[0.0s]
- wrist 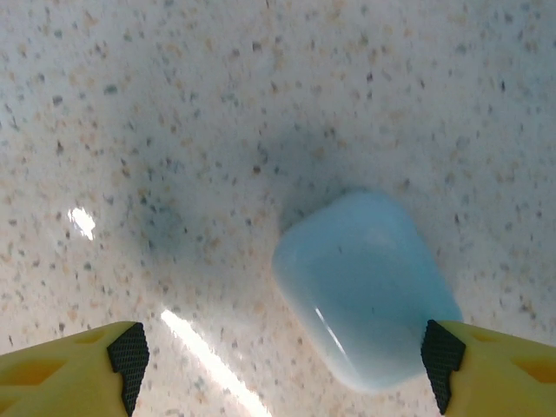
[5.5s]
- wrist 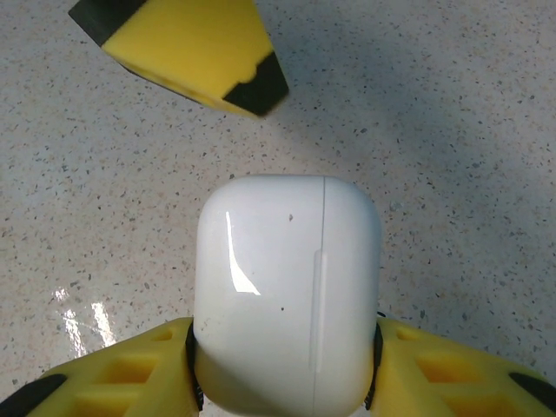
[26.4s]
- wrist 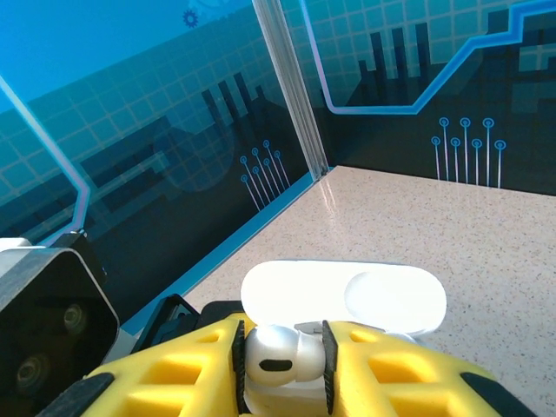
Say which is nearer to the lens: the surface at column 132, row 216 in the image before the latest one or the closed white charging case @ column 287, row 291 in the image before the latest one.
The closed white charging case @ column 287, row 291 in the image before the latest one sits closer.
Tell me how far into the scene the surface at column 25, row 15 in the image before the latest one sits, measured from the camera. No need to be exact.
Roughly 30 cm from the viewpoint.
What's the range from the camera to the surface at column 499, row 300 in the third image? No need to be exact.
Its depth is about 44 cm.
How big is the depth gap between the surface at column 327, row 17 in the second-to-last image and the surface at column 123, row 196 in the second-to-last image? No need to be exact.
The surface at column 327, row 17 in the second-to-last image is farther by 6 cm.
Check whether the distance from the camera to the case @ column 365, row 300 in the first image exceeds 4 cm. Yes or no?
yes
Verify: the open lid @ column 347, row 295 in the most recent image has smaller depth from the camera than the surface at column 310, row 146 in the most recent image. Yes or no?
yes
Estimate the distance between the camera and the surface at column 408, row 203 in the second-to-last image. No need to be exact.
24 cm.
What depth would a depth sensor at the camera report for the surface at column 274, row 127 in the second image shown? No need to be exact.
I'd estimate 26 cm.
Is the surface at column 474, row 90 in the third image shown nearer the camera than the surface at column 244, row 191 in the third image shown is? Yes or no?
yes
